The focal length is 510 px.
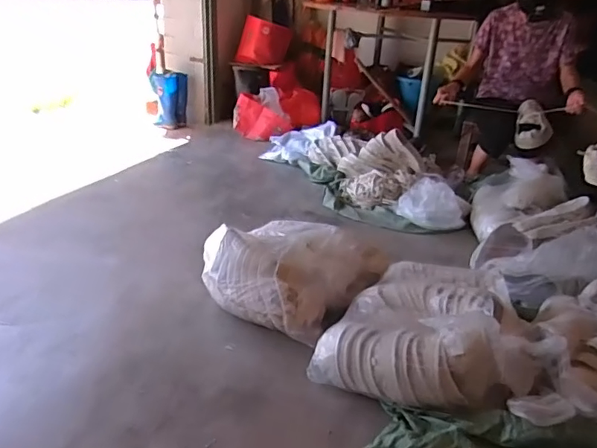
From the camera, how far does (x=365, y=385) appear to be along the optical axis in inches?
45.46

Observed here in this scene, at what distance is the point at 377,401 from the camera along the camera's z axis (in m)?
1.201

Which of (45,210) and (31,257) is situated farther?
(45,210)

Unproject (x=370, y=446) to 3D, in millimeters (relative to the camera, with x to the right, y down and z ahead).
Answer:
(148, 458, 1056)

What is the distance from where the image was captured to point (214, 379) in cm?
122.2

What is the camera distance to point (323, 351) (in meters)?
1.206

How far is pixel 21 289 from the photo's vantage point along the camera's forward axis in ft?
5.254

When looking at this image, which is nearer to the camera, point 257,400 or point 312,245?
point 257,400

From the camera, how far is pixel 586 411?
1.025 m

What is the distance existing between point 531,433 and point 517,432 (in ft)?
0.088

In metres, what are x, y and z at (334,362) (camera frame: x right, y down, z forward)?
(0.083, 0.317, 1.180)

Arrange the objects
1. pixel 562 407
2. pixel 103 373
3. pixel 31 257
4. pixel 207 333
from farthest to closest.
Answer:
1. pixel 31 257
2. pixel 207 333
3. pixel 103 373
4. pixel 562 407

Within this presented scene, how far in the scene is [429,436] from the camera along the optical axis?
105.3cm

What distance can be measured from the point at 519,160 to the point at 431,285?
1.099m

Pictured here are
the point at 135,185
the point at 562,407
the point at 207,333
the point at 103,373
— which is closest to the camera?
the point at 562,407

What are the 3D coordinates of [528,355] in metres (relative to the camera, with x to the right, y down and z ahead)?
(0.525, 0.300, 1.171)

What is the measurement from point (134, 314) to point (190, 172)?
1.224 metres

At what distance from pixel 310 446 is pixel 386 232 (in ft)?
3.897

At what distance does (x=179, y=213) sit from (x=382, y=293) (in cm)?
111.9

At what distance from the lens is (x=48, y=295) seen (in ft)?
5.139

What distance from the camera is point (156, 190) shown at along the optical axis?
7.876 feet

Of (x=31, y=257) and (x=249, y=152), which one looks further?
(x=249, y=152)

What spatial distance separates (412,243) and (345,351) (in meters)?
1.027
